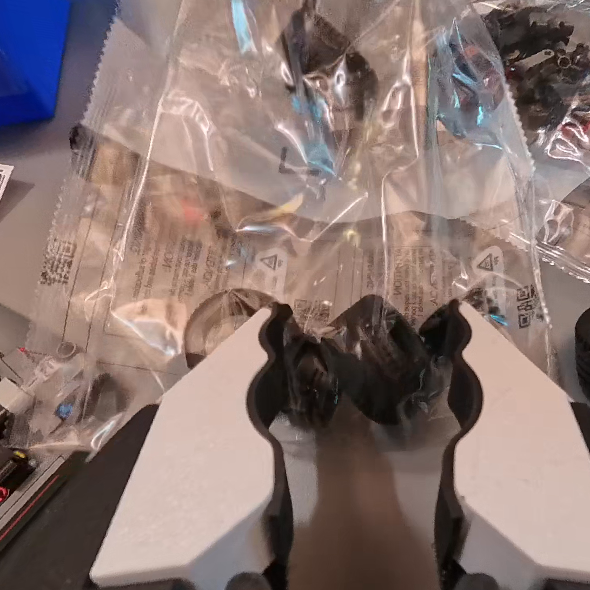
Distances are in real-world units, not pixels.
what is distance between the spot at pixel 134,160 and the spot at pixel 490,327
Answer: 5.9in
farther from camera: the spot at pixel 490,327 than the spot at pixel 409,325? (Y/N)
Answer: N
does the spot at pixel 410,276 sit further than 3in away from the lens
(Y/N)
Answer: Y
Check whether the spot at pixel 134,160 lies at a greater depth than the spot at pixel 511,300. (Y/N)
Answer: Y
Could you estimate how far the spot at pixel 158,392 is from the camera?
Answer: 7.0in
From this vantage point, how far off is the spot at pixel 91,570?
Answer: 2.5in
